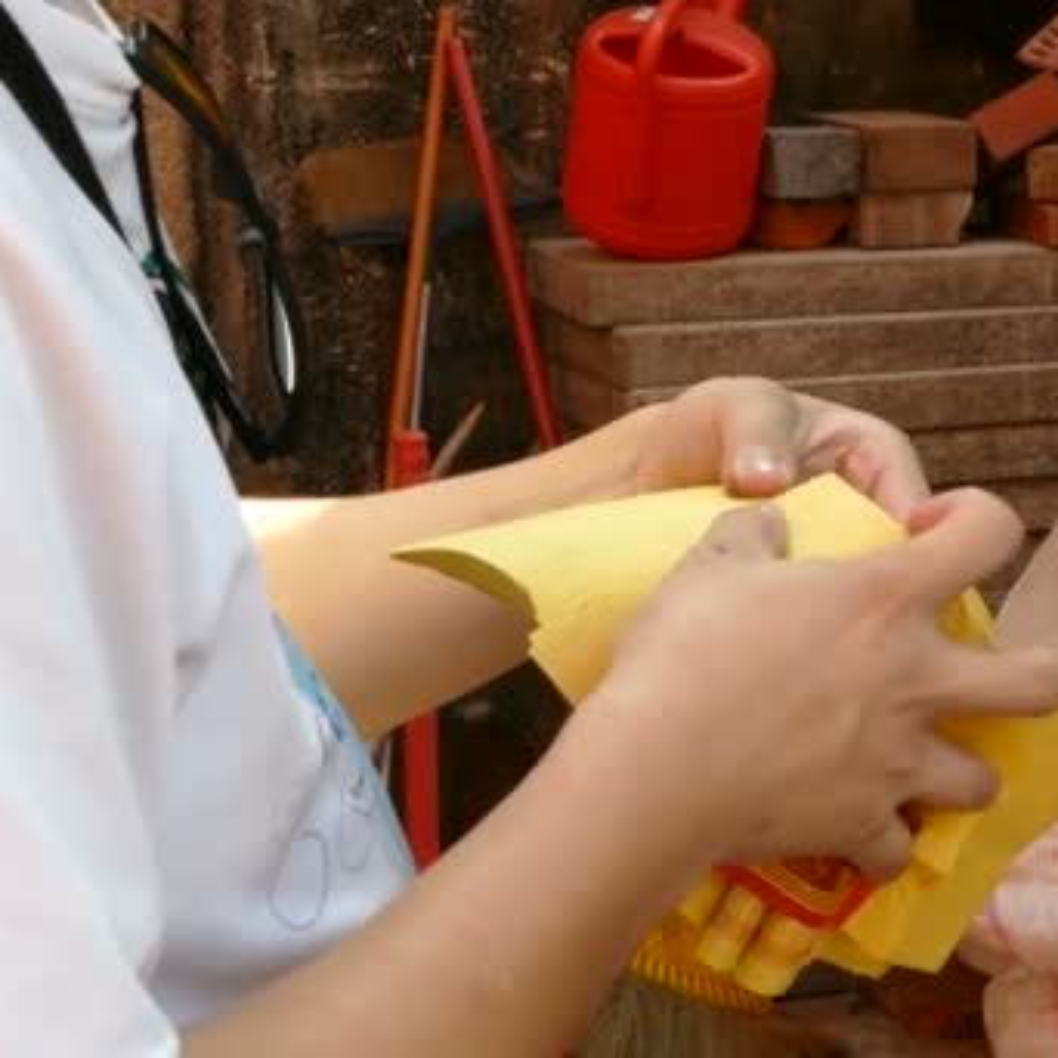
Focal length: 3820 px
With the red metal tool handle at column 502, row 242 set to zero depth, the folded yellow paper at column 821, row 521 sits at -1.33 metres.
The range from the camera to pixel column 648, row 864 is 1.66 metres.
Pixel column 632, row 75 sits 2.97 metres from the camera.
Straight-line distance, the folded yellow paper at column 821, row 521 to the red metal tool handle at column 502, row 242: 1.37 metres.
